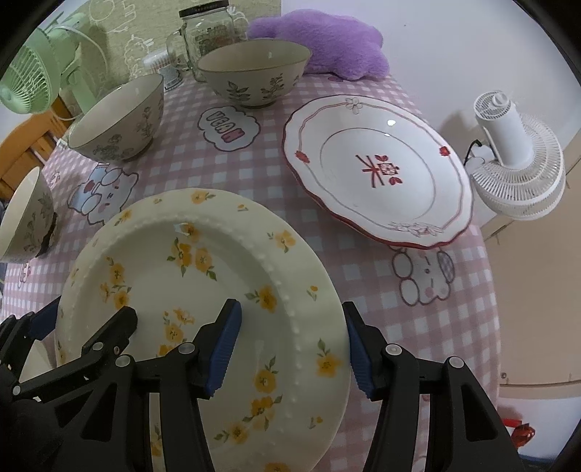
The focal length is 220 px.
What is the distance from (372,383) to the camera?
0.065 meters

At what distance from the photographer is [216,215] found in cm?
12.7

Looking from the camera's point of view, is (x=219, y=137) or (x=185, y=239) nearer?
(x=185, y=239)

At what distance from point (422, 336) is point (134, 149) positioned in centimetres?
30.4

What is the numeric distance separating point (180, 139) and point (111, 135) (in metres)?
0.084

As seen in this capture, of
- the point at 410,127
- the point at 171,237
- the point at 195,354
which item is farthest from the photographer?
the point at 410,127

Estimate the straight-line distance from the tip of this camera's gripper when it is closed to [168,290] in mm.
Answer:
81

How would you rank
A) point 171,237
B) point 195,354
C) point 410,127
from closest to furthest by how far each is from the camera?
point 195,354 < point 171,237 < point 410,127

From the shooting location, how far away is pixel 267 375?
4.12 inches

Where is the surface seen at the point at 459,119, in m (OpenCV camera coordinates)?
(0.452, -0.342, 0.386)

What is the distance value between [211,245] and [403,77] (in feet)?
1.635

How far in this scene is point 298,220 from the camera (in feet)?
0.546

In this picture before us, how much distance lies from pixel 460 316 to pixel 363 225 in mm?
118

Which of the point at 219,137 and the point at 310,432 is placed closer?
the point at 310,432

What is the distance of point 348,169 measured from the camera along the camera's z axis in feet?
0.598

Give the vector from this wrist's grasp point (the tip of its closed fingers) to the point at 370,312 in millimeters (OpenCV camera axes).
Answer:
(54, 7, 11)

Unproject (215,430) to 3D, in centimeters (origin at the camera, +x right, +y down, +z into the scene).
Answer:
(-4.4, 11.0, 9.7)

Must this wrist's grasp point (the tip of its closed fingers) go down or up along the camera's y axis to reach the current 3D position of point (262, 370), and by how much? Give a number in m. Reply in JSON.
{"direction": "down", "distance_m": 0.029}

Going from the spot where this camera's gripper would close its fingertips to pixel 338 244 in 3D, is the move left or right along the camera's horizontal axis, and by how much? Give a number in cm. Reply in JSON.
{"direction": "right", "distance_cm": 3.5}

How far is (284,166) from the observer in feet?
0.613

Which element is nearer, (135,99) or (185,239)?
(185,239)

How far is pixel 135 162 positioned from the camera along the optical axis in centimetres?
19.4

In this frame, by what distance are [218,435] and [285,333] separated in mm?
81

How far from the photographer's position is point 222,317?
9.8cm

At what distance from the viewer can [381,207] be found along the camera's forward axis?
170 mm

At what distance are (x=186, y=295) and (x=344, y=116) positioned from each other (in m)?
0.211

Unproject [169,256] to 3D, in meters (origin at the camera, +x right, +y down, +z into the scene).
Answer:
(-0.080, 0.005, 0.135)
